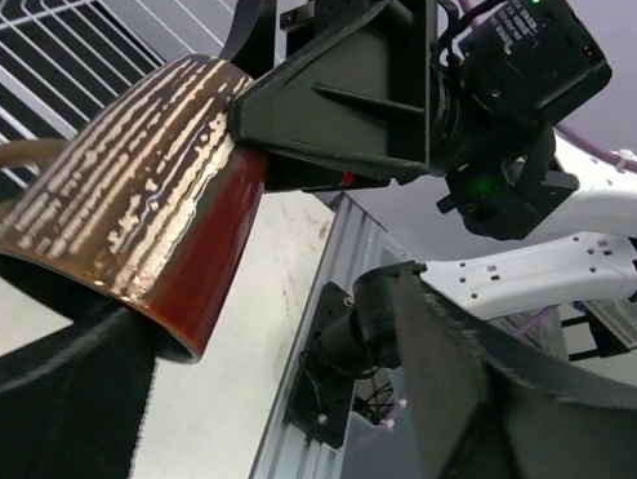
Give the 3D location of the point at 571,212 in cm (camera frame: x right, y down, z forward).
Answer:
(17.5, -1.9, 34.8)

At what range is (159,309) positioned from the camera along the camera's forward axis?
0.413 ft

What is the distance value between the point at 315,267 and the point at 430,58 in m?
0.473

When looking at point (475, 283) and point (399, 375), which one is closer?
point (475, 283)

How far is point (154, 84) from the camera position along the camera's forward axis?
0.152 meters

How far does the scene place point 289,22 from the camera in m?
0.243

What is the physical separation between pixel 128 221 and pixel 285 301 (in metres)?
0.472

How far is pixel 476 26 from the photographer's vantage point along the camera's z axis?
0.880 feet

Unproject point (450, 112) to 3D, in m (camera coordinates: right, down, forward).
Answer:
(0.071, -0.068, 0.270)

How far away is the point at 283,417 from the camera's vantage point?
501 millimetres

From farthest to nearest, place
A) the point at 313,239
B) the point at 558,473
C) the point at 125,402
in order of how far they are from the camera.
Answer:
the point at 313,239 → the point at 125,402 → the point at 558,473

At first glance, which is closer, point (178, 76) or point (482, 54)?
point (178, 76)

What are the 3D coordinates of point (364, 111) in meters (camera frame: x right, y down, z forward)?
(0.017, -0.049, 0.192)

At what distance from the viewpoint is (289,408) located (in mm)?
501

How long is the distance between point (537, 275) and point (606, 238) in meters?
0.071

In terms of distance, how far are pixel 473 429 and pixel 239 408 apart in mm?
408

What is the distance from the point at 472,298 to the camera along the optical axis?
476mm

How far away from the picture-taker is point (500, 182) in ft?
0.996

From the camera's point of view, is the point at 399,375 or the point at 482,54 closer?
the point at 482,54

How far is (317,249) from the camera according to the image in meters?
0.693

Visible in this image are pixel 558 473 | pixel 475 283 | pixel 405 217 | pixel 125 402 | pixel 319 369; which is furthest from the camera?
pixel 405 217

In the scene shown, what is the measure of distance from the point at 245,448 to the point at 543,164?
0.345 m

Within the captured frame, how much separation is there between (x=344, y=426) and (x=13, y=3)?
1.790ft
